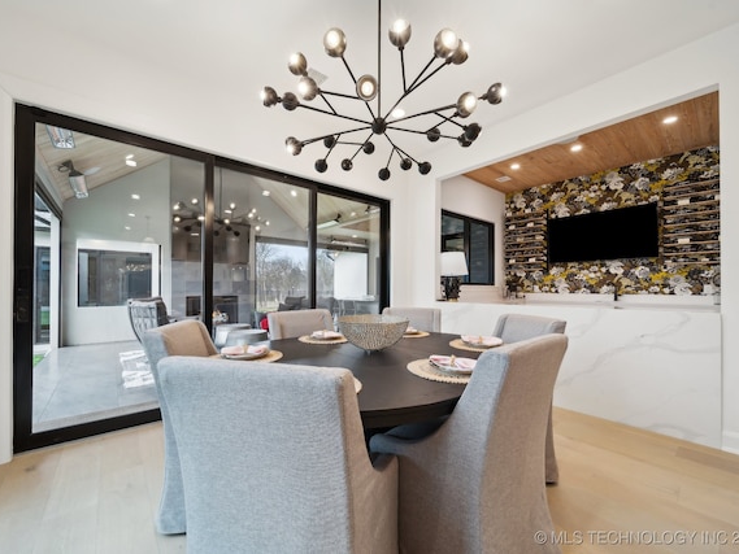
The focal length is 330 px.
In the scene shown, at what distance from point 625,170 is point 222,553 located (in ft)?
17.0

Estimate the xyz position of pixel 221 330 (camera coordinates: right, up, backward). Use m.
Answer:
(-1.37, -0.49, -2.93)

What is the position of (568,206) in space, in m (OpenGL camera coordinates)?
(2.67, 0.95, -4.53)

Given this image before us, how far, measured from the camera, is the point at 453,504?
3.30 feet

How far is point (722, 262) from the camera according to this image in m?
2.25

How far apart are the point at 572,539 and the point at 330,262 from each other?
2.98m

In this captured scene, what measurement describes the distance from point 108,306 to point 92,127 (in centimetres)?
128

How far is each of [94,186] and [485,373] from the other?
9.43 ft

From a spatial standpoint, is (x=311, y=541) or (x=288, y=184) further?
(x=288, y=184)

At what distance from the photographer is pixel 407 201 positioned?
4.33 meters

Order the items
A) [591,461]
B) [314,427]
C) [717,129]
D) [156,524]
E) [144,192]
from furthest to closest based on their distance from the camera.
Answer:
[717,129] → [144,192] → [591,461] → [156,524] → [314,427]

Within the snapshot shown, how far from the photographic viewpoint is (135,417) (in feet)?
7.59

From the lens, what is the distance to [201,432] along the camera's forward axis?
77cm

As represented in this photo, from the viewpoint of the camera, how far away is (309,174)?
3335 mm

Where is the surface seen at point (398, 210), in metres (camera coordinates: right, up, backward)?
(0.36, 0.86, -4.24)

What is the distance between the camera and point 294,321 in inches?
94.5

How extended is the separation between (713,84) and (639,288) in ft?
7.97

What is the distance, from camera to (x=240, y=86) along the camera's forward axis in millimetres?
2715

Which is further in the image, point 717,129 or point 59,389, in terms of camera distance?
point 717,129

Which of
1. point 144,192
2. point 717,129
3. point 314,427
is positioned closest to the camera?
point 314,427

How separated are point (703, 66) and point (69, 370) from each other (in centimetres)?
496

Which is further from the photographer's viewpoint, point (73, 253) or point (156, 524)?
point (73, 253)

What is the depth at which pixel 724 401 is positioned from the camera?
2.21m
